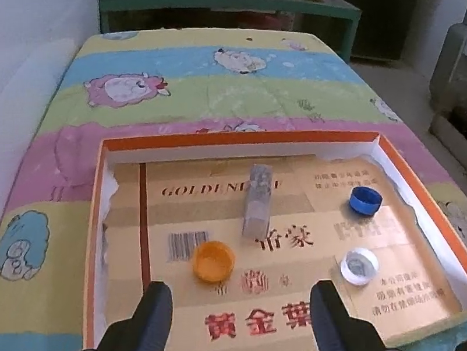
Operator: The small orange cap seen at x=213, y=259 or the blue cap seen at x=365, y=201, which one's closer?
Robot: The closer one is the small orange cap.
